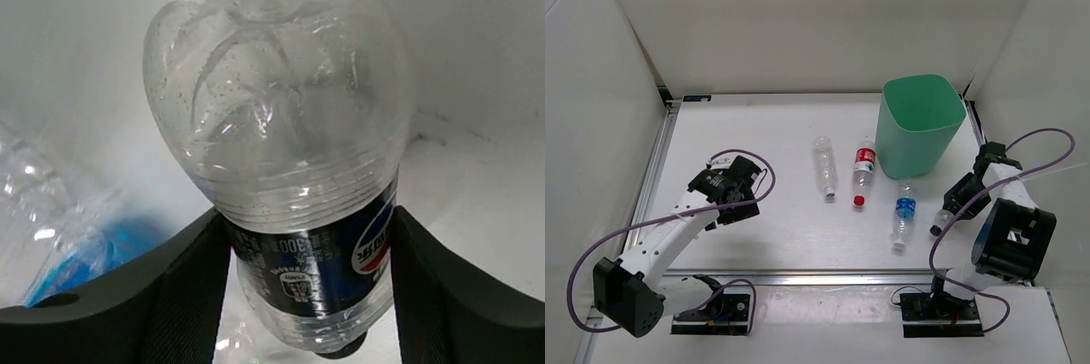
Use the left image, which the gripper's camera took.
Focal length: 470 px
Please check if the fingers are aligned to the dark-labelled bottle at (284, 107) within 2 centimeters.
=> Nope
